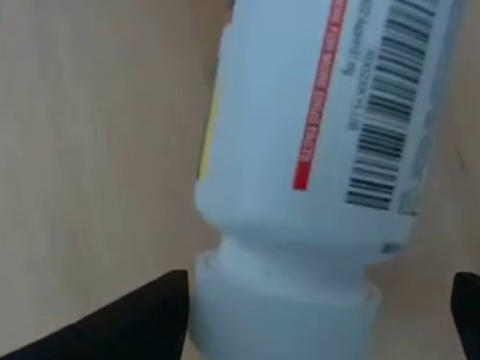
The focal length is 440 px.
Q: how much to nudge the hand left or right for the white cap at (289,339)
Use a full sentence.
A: The horizontal offset in the image from the tool tip to the white cap at (289,339) is 1.0 cm to the left.
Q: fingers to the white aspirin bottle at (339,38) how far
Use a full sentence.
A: Right now, the white aspirin bottle at (339,38) is 6.1 cm from the gripper tips.
